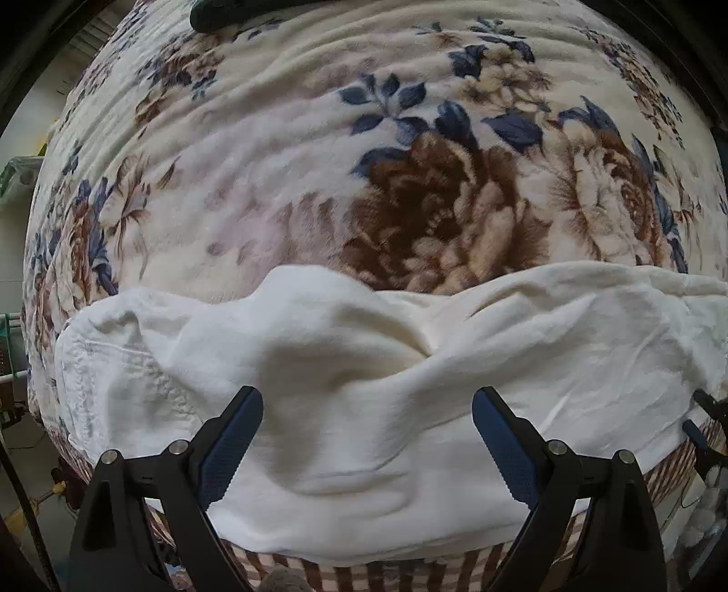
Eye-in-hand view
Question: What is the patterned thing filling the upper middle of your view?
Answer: A floral blanket or bedspread

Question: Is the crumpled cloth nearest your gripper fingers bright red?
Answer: No, it's white.

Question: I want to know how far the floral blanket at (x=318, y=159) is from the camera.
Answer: 163mm

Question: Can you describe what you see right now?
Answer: My two gripper fingers with dark blue pads are over a crumpled white cloth lying on a cream fabric printed with brown and blue flowers.

